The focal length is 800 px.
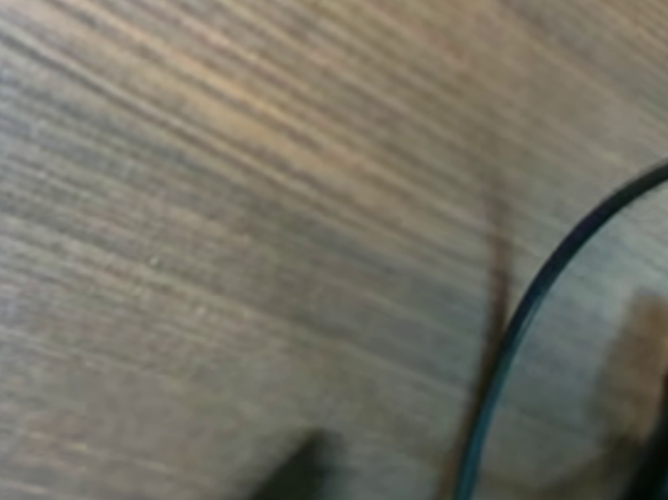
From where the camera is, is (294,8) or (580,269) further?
(580,269)

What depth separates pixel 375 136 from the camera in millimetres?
142

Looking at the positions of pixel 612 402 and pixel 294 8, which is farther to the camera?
pixel 612 402

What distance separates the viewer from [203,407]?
0.484 feet

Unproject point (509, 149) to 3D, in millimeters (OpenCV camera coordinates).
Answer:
(33, -19, 149)

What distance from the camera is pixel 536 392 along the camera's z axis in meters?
0.16

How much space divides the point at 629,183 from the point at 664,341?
0.122ft

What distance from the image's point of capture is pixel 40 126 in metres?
0.13

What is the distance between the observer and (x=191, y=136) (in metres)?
0.14

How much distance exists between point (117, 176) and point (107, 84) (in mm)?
14

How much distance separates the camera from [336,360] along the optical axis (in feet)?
0.49

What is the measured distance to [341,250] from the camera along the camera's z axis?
0.15m

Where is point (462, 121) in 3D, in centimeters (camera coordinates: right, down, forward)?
(2.4, -2.4, 14.5)

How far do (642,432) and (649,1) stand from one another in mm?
93

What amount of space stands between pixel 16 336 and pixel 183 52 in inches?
2.04

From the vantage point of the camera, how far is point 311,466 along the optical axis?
0.275 ft

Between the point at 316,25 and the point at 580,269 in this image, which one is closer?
the point at 316,25

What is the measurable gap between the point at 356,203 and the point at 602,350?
0.06m

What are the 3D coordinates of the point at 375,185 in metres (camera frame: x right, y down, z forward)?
(0.008, -0.012, 0.145)

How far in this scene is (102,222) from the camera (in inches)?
5.36

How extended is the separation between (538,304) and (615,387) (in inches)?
1.12
